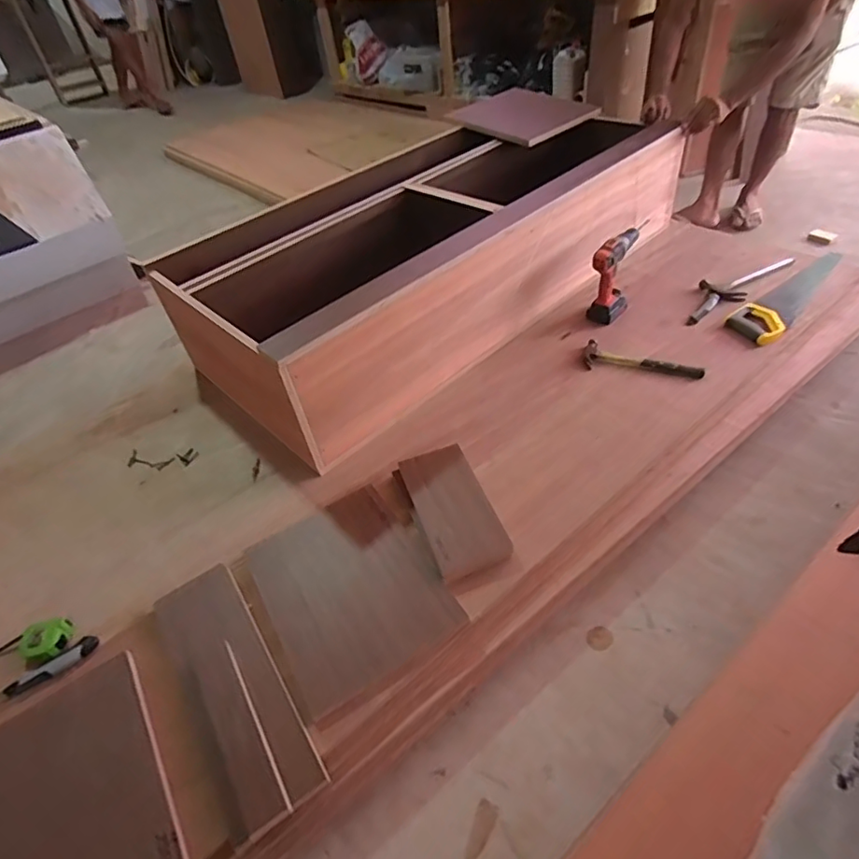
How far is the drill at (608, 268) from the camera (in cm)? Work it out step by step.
Edges: (628, 228), (602, 325)
Physical span ≈ 28.5 cm
Span in pixels = √((628 - 602)² + (325 - 228)²) = 100 px
Focal length ≈ 540 px
Depth = focal length × physical span / span in pixels = 540 × 28.5 / 100 = 153.9 cm
